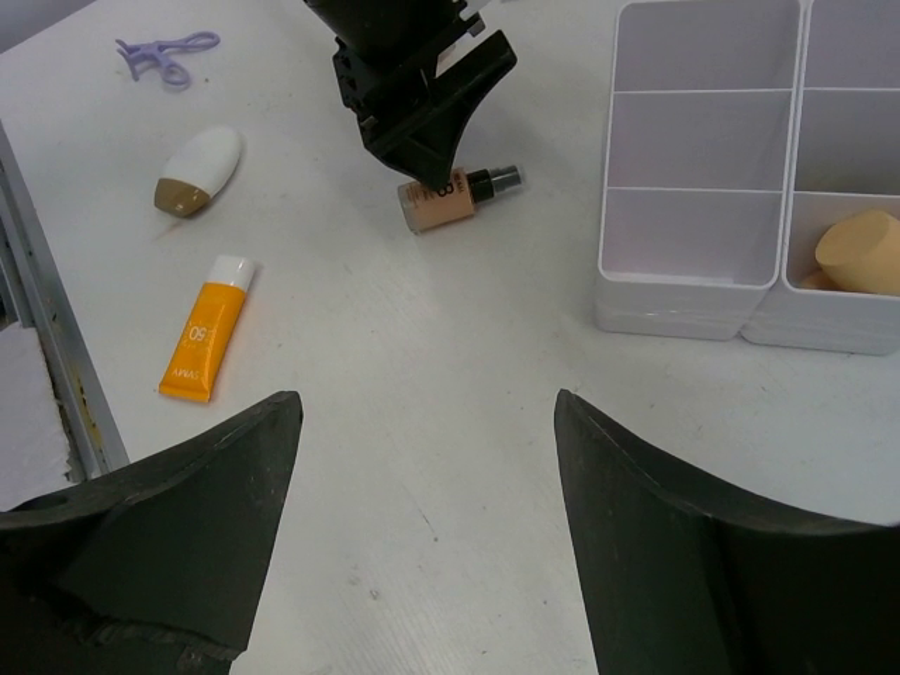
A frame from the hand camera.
<question>Holding the camera still, in which sideways direction must the orange tube seen at (189, 378) be moved to be centred in the image? Format: JSON</question>
<answer>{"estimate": "right"}</answer>
<question>The orange tube seen at (189, 378) doesn't move. Which way, right or left, does the bottle seen at (429, 210) need to travel in the image to reach it? Format: JSON</question>
<answer>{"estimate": "left"}</answer>
<question>Does the orange tube seen at (189, 378) measure wider than 6 centimetres? Format: JSON</question>
<answer>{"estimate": false}</answer>
<question>Which way, up or down in the image, would the orange tube seen at (189, 378) have to slide to end up at the bottle seen at (429, 210)? Format: JSON</question>
<answer>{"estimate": "up"}</answer>
